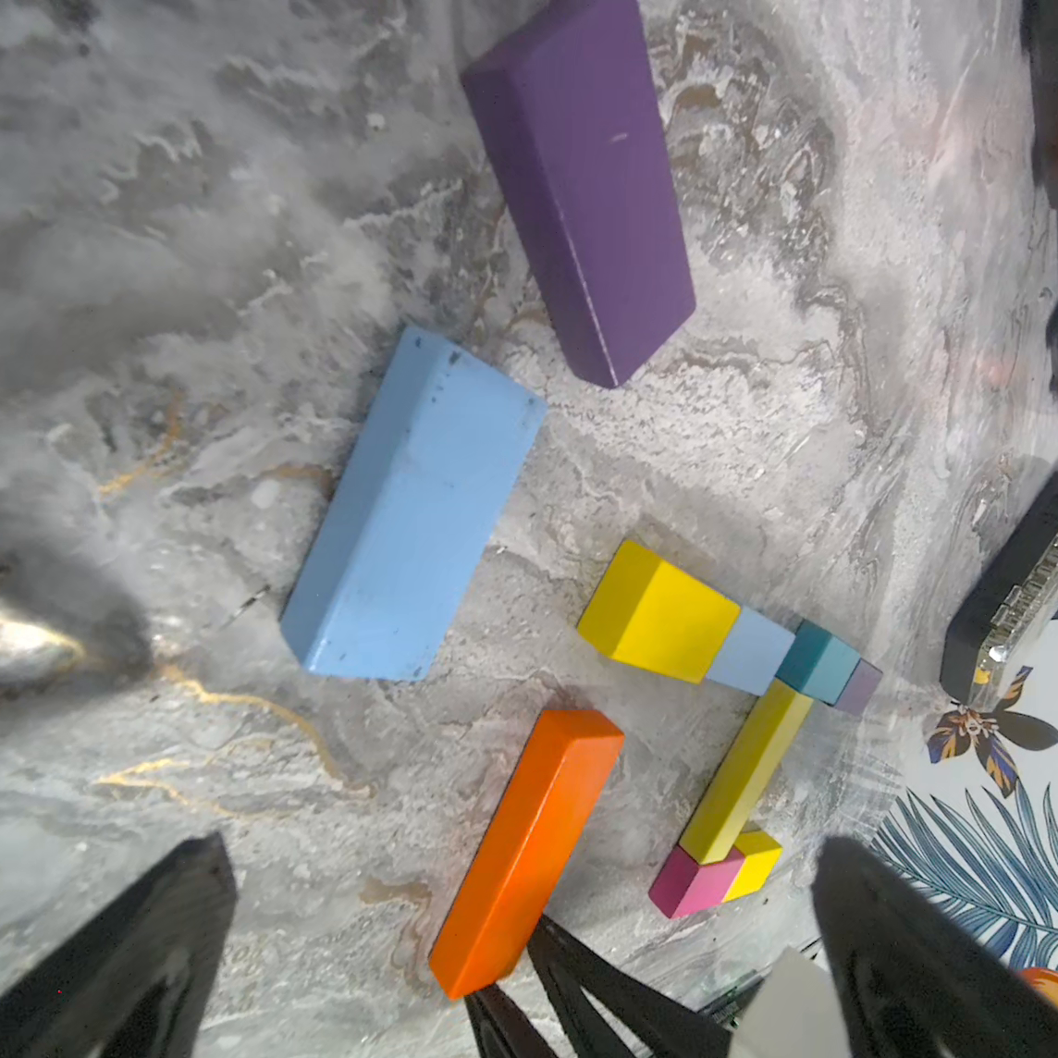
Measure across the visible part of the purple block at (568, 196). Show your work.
True size ≈ 3.2 cm
Endpoints: (509, 208), (670, 176)
Size in pixels = sqrt((670 - 509)^2 + (208 - 176)^2) = 164 px
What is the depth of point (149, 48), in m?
0.078
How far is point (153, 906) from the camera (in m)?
0.078
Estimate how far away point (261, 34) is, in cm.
8.4
